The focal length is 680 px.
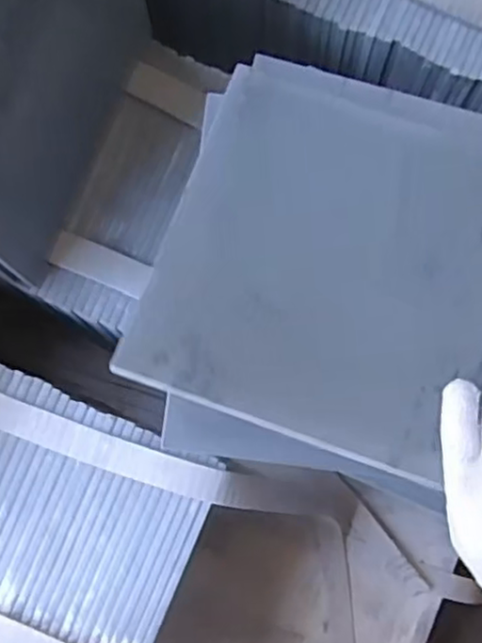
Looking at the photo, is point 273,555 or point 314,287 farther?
point 273,555

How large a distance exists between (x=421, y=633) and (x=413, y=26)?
0.833 m

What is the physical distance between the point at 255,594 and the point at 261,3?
78.7 cm

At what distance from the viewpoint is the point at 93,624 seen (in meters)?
0.671

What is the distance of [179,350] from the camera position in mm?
472

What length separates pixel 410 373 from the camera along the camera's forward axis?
503 mm

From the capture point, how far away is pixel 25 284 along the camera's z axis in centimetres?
69.6

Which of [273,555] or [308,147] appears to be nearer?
[308,147]

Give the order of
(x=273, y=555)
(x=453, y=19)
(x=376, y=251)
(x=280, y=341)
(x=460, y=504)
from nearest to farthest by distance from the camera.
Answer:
(x=460, y=504)
(x=280, y=341)
(x=376, y=251)
(x=453, y=19)
(x=273, y=555)

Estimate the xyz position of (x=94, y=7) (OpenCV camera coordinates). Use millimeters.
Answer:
(-137, -286, 640)

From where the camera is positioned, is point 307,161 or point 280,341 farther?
point 307,161

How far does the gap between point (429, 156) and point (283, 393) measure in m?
0.260

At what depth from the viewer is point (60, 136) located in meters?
0.662

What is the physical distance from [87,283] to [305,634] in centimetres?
64.0

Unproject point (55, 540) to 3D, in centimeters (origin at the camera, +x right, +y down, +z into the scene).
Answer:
(-19.6, 23.2, 68.0)

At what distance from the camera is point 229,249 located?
511 millimetres

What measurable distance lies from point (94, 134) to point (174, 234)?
0.278 meters

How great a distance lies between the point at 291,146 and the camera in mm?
565

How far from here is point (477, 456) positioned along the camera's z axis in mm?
455

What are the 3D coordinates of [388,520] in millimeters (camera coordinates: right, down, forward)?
(216, 297, 1009)

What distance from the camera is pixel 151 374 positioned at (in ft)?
1.513

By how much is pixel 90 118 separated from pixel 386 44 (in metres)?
0.353

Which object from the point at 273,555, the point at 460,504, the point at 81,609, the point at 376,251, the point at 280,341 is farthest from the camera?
the point at 273,555
